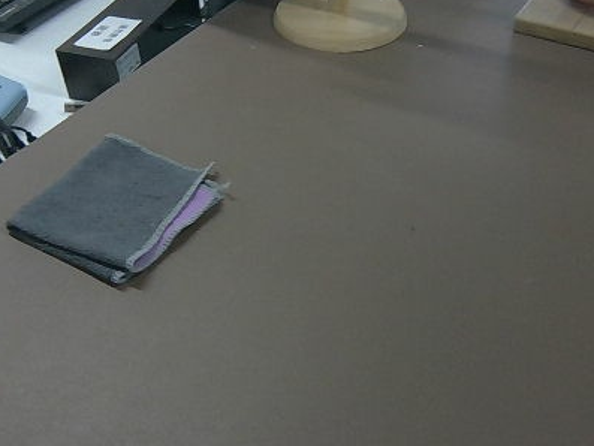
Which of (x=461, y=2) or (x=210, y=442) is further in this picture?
(x=461, y=2)

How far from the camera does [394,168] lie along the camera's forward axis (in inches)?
22.97

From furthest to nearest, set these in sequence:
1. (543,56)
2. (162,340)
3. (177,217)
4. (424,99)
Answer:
(543,56) → (424,99) → (177,217) → (162,340)

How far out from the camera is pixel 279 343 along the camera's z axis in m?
0.456

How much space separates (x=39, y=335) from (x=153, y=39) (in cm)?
49.3

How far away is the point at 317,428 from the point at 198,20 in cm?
64.6

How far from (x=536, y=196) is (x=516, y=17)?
0.916ft

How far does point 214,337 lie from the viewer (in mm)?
462

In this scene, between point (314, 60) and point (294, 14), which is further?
point (294, 14)

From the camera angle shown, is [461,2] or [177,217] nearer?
[177,217]

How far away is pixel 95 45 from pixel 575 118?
53.9 centimetres

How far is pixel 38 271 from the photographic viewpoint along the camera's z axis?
509 mm

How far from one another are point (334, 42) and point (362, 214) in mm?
260

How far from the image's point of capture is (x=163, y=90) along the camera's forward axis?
0.681 meters

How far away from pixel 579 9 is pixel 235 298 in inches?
20.64

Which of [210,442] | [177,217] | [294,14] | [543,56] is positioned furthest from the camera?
[294,14]

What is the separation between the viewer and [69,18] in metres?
1.005

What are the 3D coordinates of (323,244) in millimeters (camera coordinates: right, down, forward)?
(20, 16, 521)

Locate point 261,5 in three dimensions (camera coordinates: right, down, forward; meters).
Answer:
(-0.042, -0.255, 0.808)

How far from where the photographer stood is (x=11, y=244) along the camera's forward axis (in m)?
0.530

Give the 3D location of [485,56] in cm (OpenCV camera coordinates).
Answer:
(19.6, -17.3, 71.4)

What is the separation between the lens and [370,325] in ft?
1.526

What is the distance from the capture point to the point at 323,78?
690 millimetres
